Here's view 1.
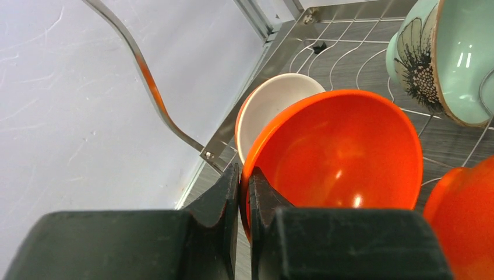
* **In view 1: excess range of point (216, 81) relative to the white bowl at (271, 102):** 31 cm
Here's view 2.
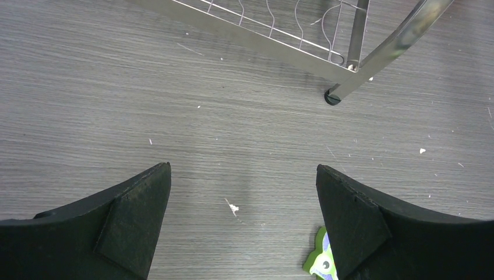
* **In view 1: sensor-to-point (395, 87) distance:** 31 cm
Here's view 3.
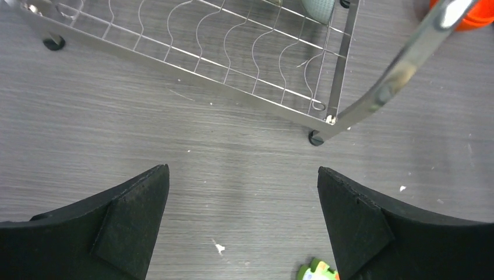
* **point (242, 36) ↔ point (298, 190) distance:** 25 cm
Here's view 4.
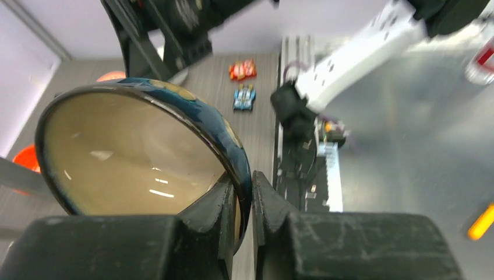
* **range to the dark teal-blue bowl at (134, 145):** 17 cm
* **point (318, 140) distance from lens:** 56 cm
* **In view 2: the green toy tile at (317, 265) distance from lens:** 27 cm
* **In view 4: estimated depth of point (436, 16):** 33 cm
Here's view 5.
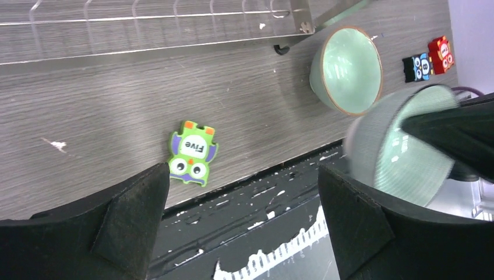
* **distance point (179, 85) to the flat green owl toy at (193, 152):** 8 cm
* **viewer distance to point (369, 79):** 37 cm
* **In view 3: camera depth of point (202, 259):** 30 cm
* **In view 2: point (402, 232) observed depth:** 7 cm
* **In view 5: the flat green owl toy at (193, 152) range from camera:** 28 cm
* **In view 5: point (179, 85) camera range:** 29 cm
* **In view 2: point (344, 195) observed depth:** 11 cm
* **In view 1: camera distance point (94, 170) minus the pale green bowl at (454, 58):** 20 cm
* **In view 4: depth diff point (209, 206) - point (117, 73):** -67 cm
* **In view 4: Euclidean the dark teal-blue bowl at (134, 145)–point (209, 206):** 11 cm
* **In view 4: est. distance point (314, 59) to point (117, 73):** 58 cm
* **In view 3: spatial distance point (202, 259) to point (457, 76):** 52 cm
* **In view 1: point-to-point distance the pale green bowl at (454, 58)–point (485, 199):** 16 cm
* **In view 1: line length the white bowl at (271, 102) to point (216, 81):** 34 cm
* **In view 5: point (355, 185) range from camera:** 11 cm
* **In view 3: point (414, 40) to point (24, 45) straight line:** 44 cm
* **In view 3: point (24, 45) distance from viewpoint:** 32 cm
